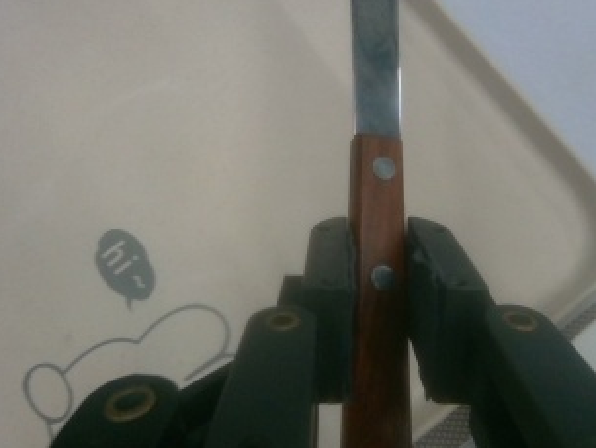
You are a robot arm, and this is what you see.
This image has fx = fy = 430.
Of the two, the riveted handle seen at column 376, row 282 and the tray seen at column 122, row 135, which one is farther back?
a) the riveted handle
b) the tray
b
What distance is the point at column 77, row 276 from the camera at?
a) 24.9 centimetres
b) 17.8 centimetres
b
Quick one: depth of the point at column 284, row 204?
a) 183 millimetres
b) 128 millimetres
a
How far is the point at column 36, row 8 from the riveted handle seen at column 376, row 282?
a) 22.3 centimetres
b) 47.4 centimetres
a
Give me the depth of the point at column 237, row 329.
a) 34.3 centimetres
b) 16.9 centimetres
b
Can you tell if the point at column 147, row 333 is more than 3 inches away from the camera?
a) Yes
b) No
a
